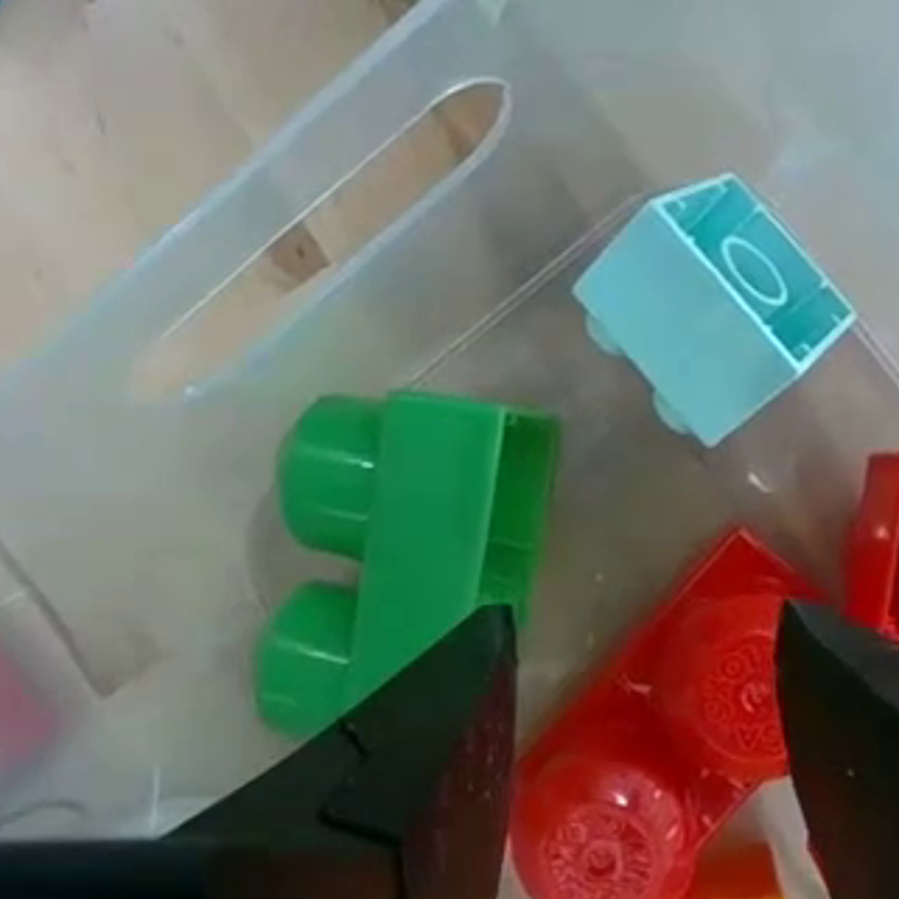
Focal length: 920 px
The physical width of the light blue block @ x=715, y=303 comes out to 31 millimetres.
The segment joining the green block @ x=399, y=547 and the red brick @ x=651, y=757 has a length of 48 millimetres.
The red brick appears at a camera distance of 133 millimetres.
Relative to the camera, the light blue block @ x=715, y=303 sits at a depth of 128 millimetres.
